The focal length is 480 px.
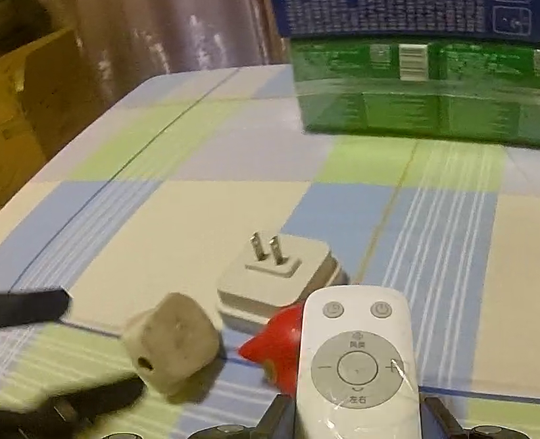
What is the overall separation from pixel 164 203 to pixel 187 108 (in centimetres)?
21.0

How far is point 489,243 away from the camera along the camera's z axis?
29.6 centimetres

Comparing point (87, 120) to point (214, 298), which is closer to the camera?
point (214, 298)

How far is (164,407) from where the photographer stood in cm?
25.3

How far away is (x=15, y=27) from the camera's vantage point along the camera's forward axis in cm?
162.8

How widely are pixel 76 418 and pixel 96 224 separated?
0.925ft

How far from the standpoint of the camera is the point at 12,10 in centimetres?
161.4

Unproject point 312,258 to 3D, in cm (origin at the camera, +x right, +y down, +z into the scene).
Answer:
(2.4, 2.2, 28.0)

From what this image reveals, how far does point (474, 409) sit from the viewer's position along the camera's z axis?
0.680 feet

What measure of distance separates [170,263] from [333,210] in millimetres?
125

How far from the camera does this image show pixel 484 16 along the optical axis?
0.327 meters

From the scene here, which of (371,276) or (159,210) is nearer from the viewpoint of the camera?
(371,276)

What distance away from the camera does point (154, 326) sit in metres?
0.250

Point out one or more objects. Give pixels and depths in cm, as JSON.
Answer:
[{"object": "red toy", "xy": [275, 352], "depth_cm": 22.3}, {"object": "stacked cartons", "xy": [445, 33], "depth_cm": 35.1}, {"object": "white Midea remote", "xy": [356, 408], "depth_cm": 13.4}]

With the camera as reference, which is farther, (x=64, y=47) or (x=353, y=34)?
(x=64, y=47)

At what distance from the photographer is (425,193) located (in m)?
0.354

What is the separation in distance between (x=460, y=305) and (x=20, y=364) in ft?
0.972

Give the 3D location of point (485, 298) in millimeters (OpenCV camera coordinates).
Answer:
(123, 44, 261)
